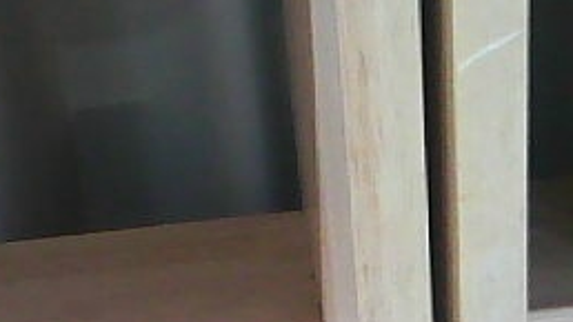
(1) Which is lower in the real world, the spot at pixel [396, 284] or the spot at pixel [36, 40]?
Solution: spot at pixel [36, 40]
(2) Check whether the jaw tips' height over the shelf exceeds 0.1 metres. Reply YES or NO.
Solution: YES
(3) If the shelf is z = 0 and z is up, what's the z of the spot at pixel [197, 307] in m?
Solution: 0.000
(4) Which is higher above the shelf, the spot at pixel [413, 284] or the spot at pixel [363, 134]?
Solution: spot at pixel [363, 134]
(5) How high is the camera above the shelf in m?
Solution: 0.241
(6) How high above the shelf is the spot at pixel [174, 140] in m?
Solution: 0.021
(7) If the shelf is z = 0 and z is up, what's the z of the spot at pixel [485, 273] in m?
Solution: 0.114
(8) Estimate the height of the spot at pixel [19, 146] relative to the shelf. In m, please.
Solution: 0.028
